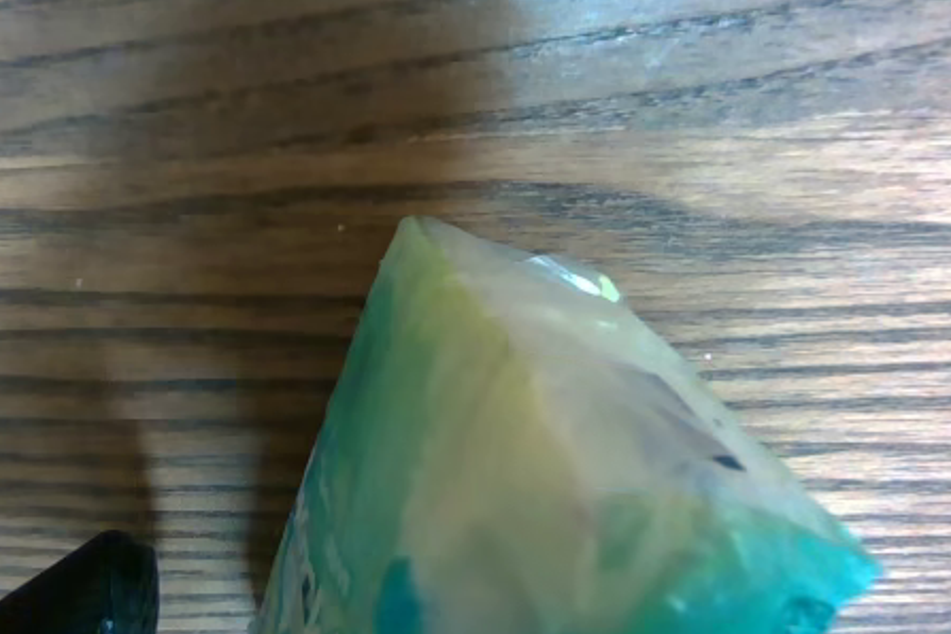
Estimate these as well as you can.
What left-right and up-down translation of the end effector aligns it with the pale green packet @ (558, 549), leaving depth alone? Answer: 12 mm right and 42 mm up
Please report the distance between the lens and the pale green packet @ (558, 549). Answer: 41 mm
